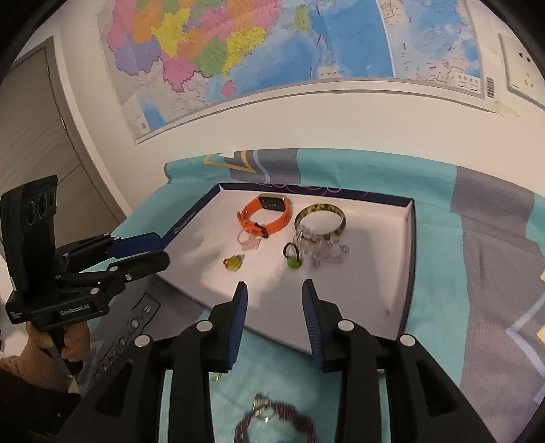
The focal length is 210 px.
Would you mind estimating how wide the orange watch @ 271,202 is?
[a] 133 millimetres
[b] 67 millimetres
[b] 67 millimetres
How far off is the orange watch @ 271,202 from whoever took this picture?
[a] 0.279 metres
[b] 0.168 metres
[a] 0.279 metres
